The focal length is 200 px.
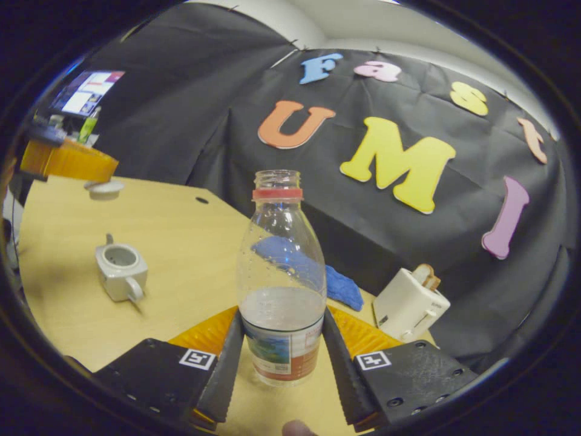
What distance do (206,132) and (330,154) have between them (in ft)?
1.816

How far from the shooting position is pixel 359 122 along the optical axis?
0.680 m

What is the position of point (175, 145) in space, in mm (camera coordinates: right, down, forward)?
(-534, -406, 773)

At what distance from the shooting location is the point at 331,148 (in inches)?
28.43

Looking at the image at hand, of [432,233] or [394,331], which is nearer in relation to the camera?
[394,331]

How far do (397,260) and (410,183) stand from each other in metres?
0.290

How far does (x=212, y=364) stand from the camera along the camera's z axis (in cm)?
5.6

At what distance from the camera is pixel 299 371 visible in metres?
0.106

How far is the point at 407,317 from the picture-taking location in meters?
0.320

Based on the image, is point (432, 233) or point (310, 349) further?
point (432, 233)

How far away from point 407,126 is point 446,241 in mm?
487

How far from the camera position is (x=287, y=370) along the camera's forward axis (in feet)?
0.337

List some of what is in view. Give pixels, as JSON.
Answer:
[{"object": "teapot lid", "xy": [103, 189]}, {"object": "uncapped water bottle", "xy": [279, 284]}, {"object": "bench", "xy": [183, 241]}]

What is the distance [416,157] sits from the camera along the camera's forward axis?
56.9cm

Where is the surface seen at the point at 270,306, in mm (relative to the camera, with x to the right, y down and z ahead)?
(-11, 55, 101)

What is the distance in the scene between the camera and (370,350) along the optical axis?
0.236 ft

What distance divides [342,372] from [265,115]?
89.7 cm

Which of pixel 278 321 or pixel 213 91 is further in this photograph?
pixel 213 91
